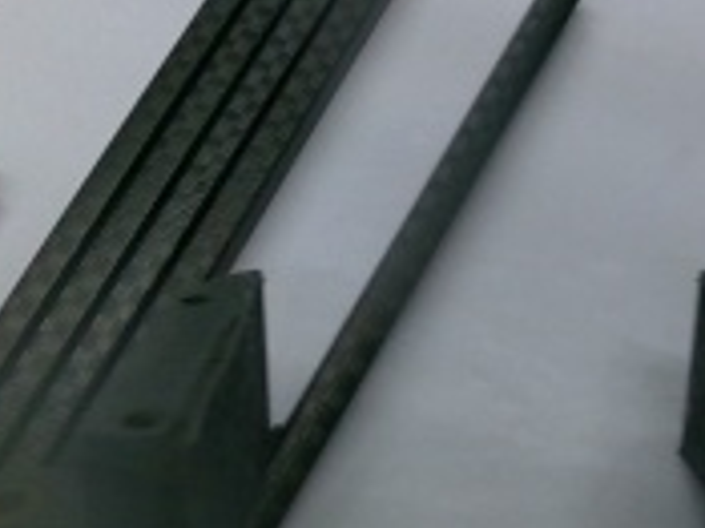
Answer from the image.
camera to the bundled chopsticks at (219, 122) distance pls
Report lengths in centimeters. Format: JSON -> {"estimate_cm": 12.5}
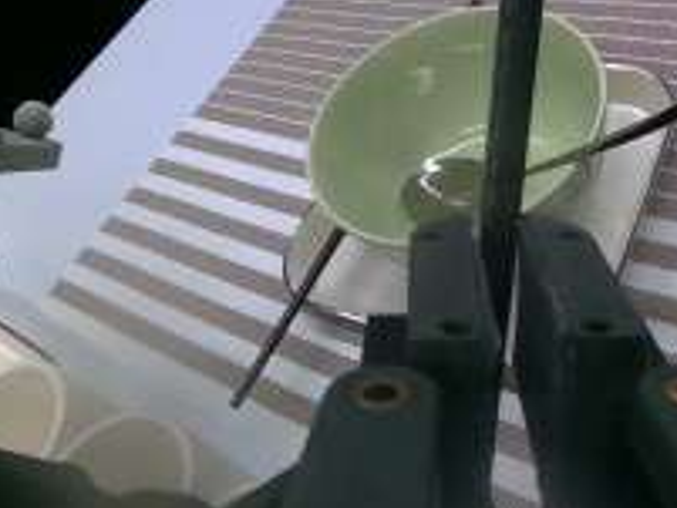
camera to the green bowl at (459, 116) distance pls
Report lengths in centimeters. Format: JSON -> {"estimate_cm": 33.0}
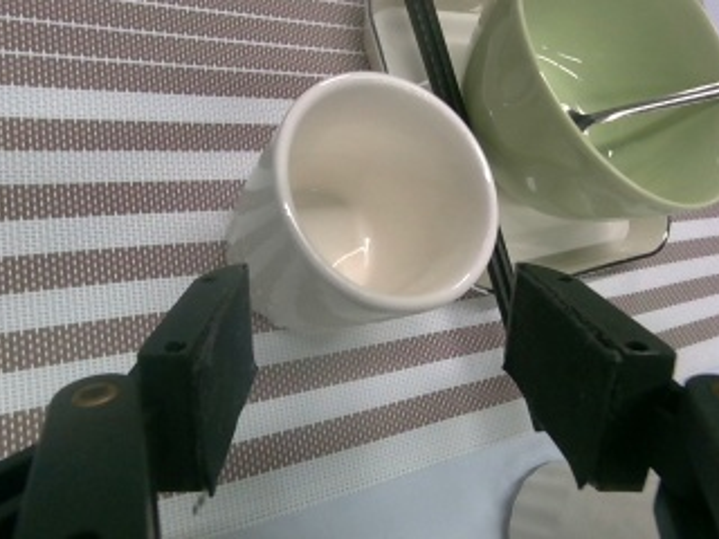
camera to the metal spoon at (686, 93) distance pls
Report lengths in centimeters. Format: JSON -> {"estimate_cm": 21.9}
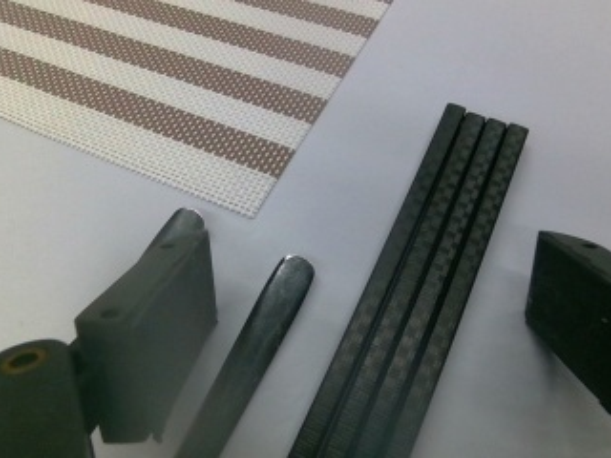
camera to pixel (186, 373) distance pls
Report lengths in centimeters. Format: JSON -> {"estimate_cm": 8.2}
